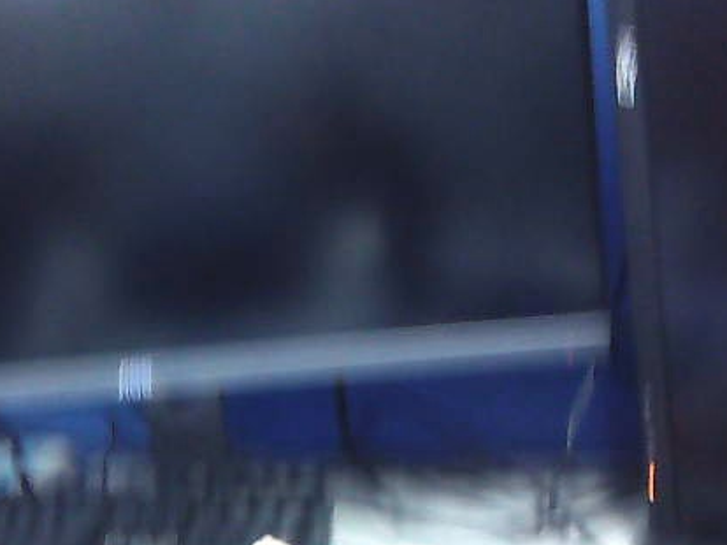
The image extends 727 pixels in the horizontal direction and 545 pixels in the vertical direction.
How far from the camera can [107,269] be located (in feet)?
1.689

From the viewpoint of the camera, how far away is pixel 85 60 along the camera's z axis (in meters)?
0.495

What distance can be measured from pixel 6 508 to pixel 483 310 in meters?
0.359

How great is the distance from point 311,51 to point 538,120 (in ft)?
0.457

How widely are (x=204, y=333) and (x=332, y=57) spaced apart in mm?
192

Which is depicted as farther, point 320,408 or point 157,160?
point 320,408

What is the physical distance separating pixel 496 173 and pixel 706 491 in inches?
8.21

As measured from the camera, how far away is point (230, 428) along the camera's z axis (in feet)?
2.126

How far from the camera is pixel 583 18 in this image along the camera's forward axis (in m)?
0.456

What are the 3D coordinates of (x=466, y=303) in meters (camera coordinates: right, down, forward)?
(0.063, 0.019, 0.493)

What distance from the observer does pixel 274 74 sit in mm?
483

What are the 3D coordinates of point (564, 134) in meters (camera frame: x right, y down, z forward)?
(0.115, -0.079, 0.468)

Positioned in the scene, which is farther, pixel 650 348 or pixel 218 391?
pixel 218 391

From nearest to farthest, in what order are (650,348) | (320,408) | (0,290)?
(650,348) < (0,290) < (320,408)

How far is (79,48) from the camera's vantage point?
1.619 ft

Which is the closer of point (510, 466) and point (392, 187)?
point (392, 187)

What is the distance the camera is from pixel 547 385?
0.600 meters

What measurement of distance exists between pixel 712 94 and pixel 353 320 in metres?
0.234

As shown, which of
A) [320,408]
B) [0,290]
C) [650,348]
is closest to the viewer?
[650,348]

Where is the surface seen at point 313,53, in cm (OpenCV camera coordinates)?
(-3.0, -13.2, 47.8)

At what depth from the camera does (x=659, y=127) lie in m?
0.408

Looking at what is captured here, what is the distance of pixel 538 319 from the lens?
19.26 inches

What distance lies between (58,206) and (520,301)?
0.301m
